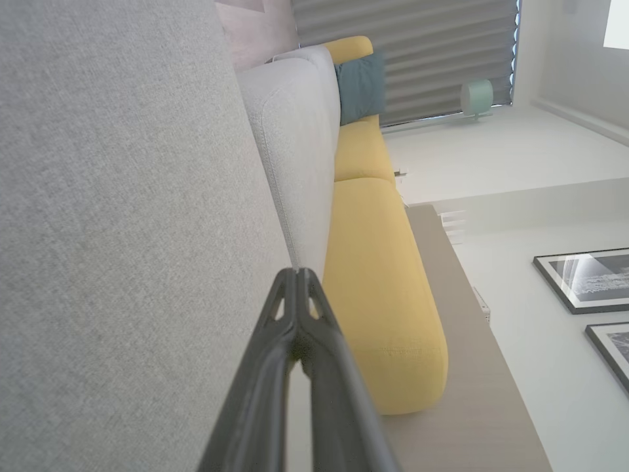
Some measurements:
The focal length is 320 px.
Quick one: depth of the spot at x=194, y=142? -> 0.24 metres.
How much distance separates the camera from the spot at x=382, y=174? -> 1.79 metres.
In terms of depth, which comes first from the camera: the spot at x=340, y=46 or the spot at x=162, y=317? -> The spot at x=162, y=317.
